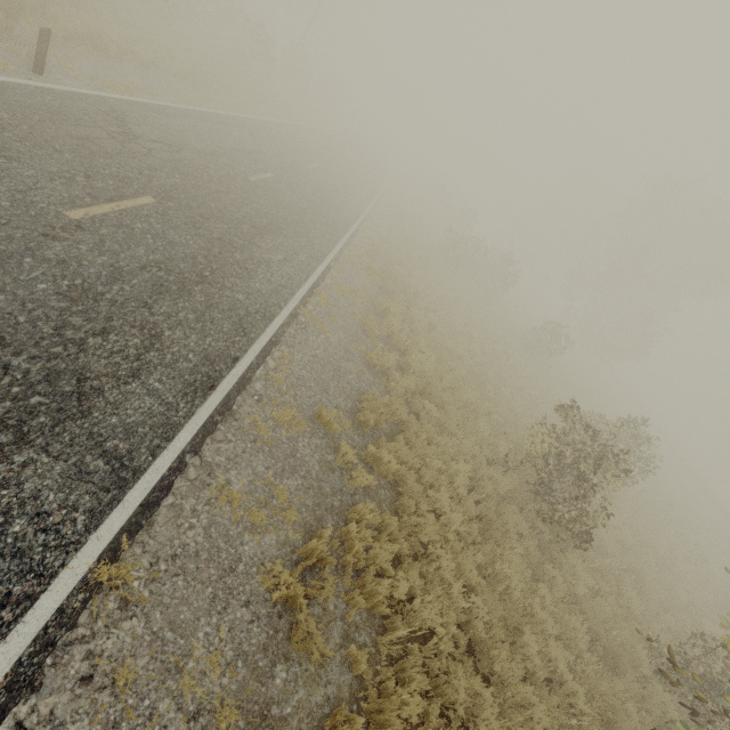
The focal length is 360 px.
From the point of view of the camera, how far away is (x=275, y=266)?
9555 mm

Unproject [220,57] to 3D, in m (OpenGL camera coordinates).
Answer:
(-8.65, 18.42, -21.88)

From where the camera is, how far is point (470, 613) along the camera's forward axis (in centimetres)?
625

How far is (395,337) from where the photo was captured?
11.0 meters

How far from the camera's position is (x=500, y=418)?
1300 centimetres

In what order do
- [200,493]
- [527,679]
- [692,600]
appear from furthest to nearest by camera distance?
[692,600] > [527,679] > [200,493]

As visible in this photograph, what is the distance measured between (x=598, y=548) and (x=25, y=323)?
14.8 m

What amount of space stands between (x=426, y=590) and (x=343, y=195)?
1894 cm

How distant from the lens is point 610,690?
662cm

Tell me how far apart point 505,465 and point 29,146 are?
1262 centimetres

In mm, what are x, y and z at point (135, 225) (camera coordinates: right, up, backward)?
(-4349, 2644, -6906)

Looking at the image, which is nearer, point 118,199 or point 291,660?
point 291,660

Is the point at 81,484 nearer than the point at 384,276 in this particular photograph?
Yes

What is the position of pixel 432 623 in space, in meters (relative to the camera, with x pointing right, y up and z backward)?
(0.99, -3.77, -5.32)

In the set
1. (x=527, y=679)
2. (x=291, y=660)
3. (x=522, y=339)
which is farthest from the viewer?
(x=522, y=339)

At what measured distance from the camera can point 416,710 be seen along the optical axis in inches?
171

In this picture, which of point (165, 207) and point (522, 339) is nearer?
point (165, 207)

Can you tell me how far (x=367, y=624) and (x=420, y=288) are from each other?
573 inches

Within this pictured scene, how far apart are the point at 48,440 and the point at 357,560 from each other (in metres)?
4.11

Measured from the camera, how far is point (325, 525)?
5.59 m

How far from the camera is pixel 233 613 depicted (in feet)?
13.4

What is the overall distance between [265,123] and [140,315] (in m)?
18.0
